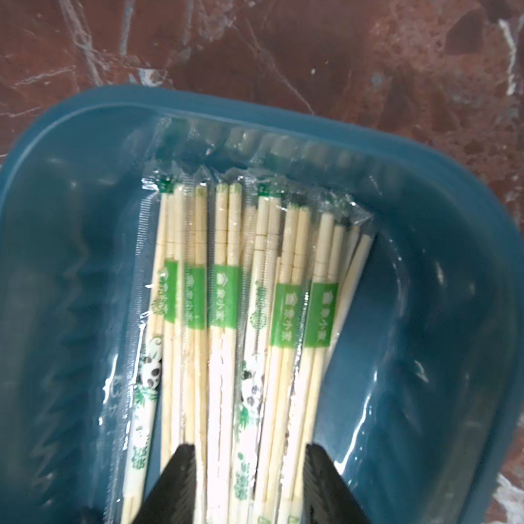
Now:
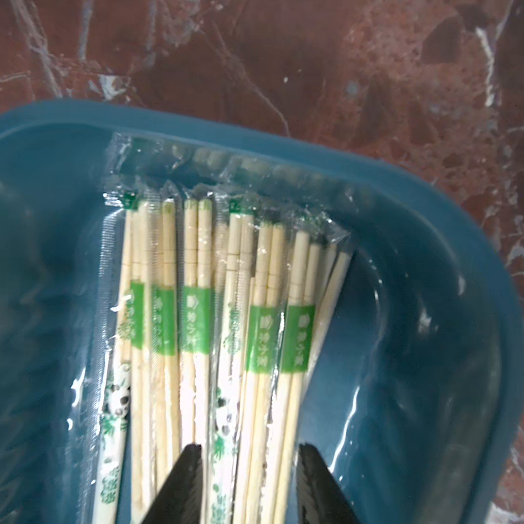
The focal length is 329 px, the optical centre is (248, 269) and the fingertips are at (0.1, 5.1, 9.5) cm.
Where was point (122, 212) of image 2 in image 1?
[157, 195]
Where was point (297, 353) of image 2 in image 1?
[320, 328]
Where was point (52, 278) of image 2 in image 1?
[92, 255]
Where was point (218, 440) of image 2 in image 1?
[243, 411]
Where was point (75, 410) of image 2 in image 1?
[110, 380]
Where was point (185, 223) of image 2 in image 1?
[217, 206]
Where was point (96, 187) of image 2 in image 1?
[135, 172]
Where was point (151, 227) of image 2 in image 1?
[185, 209]
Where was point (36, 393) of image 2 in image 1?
[75, 363]
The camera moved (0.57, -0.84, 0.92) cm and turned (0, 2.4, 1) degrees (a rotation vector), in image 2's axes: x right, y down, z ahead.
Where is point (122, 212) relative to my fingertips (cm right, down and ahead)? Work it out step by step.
In image 1: (157, 195)
Lens distortion: small
Without the rotation = (157, 195) rotated by (0, -2.4, -1) degrees = (141, 196)
Parallax in x = 141 - 122 = 19 px
Pixels from centre = 141 - 248 = -107 px
Depth = (focal length * move right - pixels from centre * move ahead) / parallax = (329 * 0.57 - (-107) * 0.92) / 19 = (187.53 - (-98.44)) / 19 = 285.97 / 19 = 15.1 cm
Right of the camera ~ -5.8 cm
Down from the camera ~ -2.4 cm
From the fingertips = (right, down, depth) - fingertips = (-5.8, -2.4, 15.1) - (0.1, 5.1, 9.5) = (-5.9, -7.5, 5.6) cm
Between the fingers? no
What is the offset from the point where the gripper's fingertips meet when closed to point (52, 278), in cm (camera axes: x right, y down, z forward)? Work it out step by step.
In image 1: (92, 255)
Lens distortion: small
Without the rotation = (92, 255) rotated by (0, -2.4, -1) degrees = (75, 258)
Parallax in x = 75 - 52 = 23 px
Pixels from centre = 75 - 248 = -173 px
Depth = (focal length * move right - pixels from centre * move ahead) / parallax = (329 * 0.57 - (-173) * 0.92) / 23 = (187.53 - (-159.16)) / 23 = 346.69 / 23 = 15.1 cm
Right of the camera = (x - centre x) * depth / focal length = (52 - 248) * 15.1 / 329 = -9.0 cm
Down from the camera = (y - centre y) * depth / focal length = (278 - 269) * 15.1 / 329 = 0.4 cm
From the fingertips = (right, down, depth) - fingertips = (-9.0, 0.4, 15.1) - (0.1, 5.1, 9.5) = (-9.1, -4.7, 5.6) cm
Between the fingers? no
